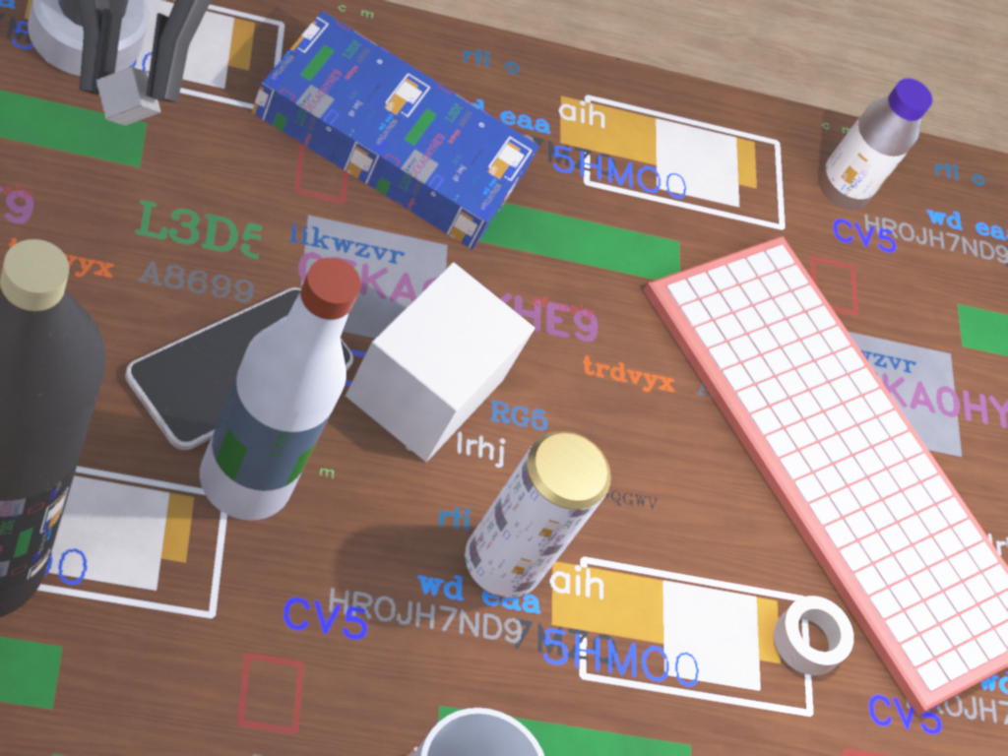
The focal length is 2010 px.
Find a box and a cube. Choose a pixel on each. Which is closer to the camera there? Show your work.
Box: pixel (395, 129), depth ≈ 141.8 cm
Cube: pixel (126, 96), depth ≈ 95.9 cm
Depths: 95.9 < 141.8
Closer: cube
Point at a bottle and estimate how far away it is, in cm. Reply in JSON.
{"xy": [39, 409], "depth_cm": 98.4}
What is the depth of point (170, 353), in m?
1.299
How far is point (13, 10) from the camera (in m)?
1.412
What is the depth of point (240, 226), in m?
1.378
